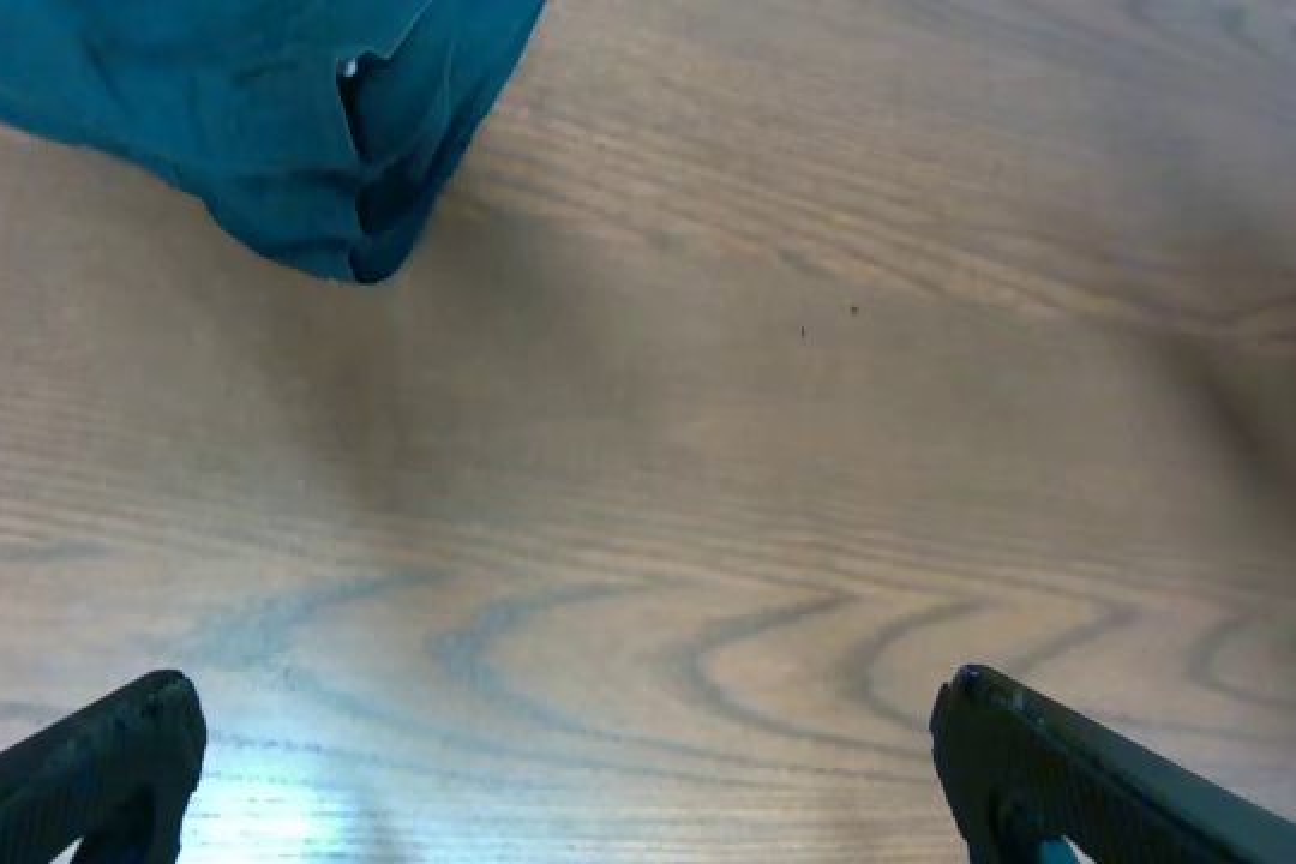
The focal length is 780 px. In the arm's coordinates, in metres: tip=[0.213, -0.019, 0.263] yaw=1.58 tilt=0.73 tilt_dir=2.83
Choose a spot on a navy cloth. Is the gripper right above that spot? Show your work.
Navy cloth: at (195, 85)
Spot straight below the gripper: (405, 636)
Offset right in the image ≈ -0.099 m
Offset up in the image ≈ 0.213 m
Image right, in the arm's axes = (cos(yaw), sin(yaw)) = (cos(1.58), sin(1.58)) = (-0.009, 1.000)
Image up, in the arm's axes = (-sin(yaw), cos(yaw)) = (-1.000, -0.009)
Move = offset right × image right + offset up × image up = -0.099 × (-0.009, 1.000) + 0.213 × (-1.000, -0.009) = (-0.212, -0.101) m
Goal = tip + move = (0.213, -0.019) + (-0.212, -0.101) = (0.001, -0.120) m
Distance to move = √((-0.212)² + (-0.101)²) = 0.235 m
Lined up (within 0.02 m)? 0.235 ≥ 0.02, so no
